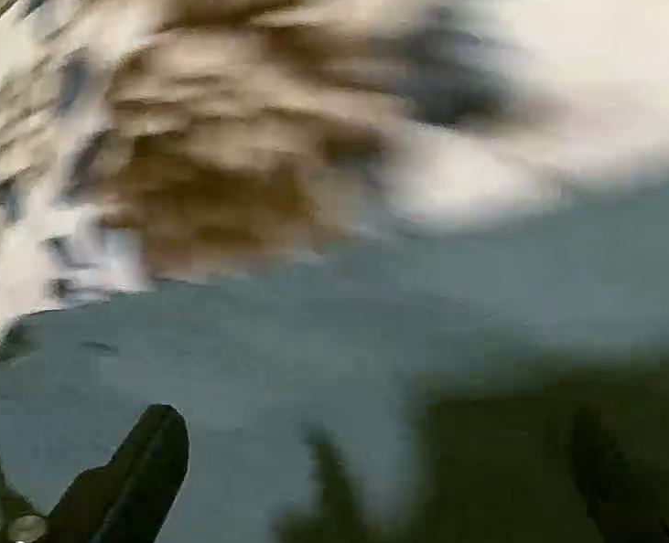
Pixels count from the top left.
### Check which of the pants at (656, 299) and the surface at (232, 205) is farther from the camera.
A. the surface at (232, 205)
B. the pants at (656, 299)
A. the surface at (232, 205)

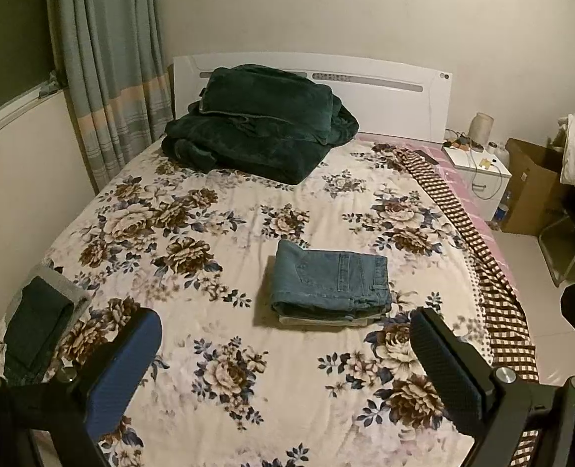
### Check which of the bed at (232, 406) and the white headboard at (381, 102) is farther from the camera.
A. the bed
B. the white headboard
B. the white headboard

